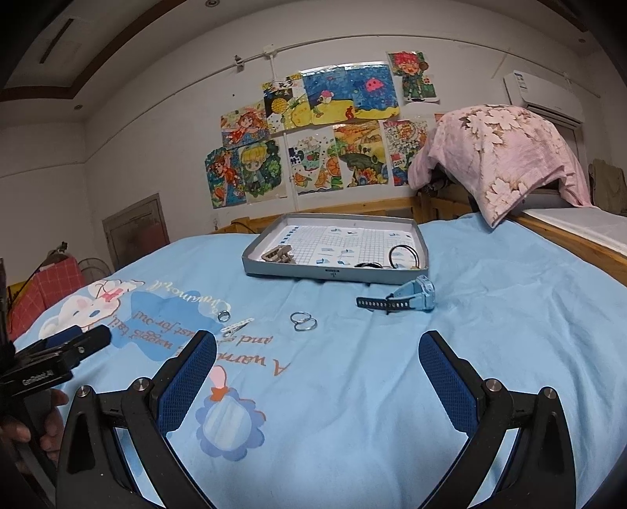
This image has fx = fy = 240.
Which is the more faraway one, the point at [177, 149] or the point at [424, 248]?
the point at [177, 149]

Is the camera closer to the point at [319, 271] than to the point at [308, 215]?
yep

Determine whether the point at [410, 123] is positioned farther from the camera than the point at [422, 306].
yep

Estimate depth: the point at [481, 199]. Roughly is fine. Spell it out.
forty-six centimetres

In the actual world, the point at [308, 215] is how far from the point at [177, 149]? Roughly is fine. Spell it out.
one hundred thirty-three centimetres

